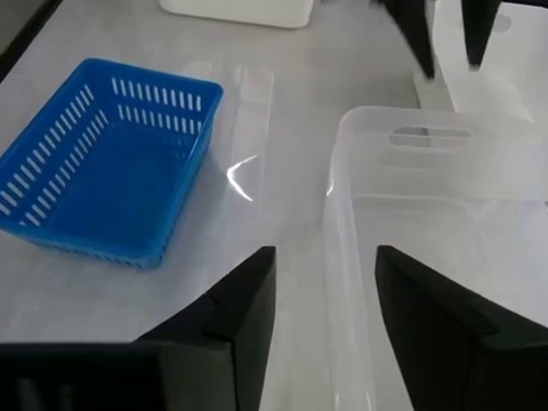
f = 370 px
The depth of the point at (292, 153) exceeds that of the point at (233, 293) by 262 millimetres.
The straight-line distance between the point at (292, 153) and the point at (0, 121) is 257 millimetres.
The camera sees the point at (153, 162) at a depth of 322 millimetres.
From the lens, the point at (369, 226) is about 298 millimetres away.
The camera is separated from the point at (296, 364) by 241 millimetres.
The estimated depth of the point at (0, 121) from the camera is 340 millimetres.
